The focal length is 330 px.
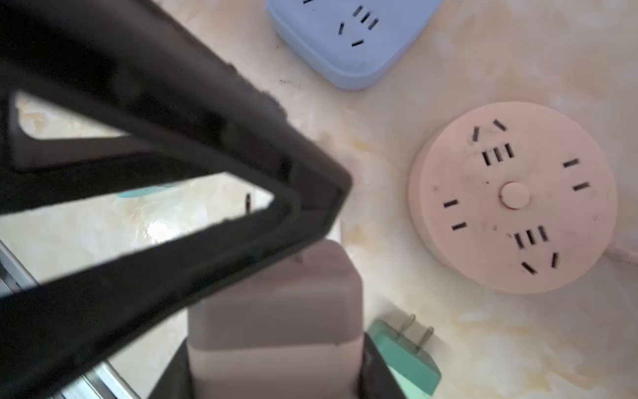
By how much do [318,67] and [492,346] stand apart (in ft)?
0.65

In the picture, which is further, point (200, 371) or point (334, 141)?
point (334, 141)

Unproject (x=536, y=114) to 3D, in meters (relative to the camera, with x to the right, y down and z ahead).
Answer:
(0.121, -0.046, 0.204)

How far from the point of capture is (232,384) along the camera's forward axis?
74 millimetres

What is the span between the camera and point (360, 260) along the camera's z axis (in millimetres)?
235

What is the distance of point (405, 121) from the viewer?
0.769 feet

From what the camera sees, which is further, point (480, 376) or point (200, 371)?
point (480, 376)

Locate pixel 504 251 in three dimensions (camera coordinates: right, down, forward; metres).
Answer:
(0.101, 0.026, 0.205)

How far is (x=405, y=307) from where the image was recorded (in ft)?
0.77

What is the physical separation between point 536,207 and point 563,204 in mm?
14

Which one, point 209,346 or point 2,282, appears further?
point 2,282

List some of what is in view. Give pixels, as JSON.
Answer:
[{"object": "pinkish-tan plug", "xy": [275, 304]}]

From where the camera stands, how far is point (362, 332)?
0.256 feet

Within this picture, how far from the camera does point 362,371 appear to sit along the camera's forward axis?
0.09 metres

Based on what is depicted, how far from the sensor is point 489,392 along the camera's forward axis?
0.23 meters

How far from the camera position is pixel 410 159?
0.23 metres

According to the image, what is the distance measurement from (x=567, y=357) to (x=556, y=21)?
0.20m

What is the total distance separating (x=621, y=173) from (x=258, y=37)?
0.25m
